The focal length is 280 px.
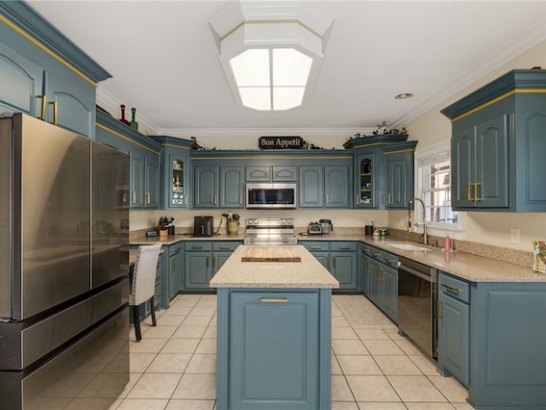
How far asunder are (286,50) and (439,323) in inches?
93.9

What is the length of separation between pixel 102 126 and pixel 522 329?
3912 mm

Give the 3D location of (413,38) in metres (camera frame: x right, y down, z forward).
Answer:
(1.10, -1.31, 2.23)

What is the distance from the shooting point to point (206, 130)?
4.91 meters

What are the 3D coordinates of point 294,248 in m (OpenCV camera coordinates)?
(0.23, 0.47, 3.03)

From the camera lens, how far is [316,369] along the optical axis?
1763mm

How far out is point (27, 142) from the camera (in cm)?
126

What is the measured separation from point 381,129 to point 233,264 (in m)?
3.51

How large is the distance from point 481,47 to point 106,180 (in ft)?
10.1

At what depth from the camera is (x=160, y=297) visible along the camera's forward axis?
3783 mm

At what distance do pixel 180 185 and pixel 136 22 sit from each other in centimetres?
280

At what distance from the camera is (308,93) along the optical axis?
2.20 metres

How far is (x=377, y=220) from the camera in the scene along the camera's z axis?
4914 mm

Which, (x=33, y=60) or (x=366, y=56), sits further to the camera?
(x=366, y=56)

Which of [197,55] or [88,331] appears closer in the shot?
[88,331]

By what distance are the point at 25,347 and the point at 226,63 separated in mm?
1834

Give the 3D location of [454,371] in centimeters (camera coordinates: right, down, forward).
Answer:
(138, 126, 216)

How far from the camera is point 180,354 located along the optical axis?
2.65 meters

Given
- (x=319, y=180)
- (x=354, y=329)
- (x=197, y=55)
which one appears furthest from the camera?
(x=319, y=180)

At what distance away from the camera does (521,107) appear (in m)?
1.98

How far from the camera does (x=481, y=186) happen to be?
229 cm

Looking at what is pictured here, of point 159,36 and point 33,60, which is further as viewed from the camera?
point 159,36

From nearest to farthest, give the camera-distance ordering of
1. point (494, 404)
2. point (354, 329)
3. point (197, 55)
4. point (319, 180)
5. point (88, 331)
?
point (88, 331)
point (494, 404)
point (197, 55)
point (354, 329)
point (319, 180)
